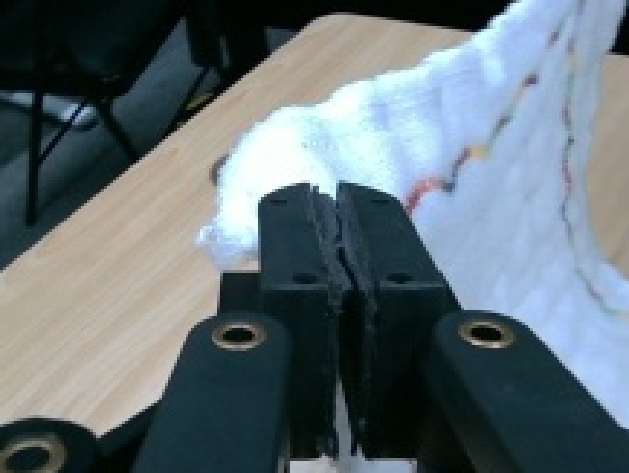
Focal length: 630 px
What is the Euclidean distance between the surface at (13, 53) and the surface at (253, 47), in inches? Approximately 23.5 inches.
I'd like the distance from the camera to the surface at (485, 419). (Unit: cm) Approximately 6.2 centimeters.
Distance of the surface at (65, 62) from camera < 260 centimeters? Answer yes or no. Yes.
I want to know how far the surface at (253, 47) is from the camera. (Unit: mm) Approximately 1591 millimeters.
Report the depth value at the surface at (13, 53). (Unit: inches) Approximately 47.0 inches.
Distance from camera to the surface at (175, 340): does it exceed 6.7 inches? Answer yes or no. Yes.
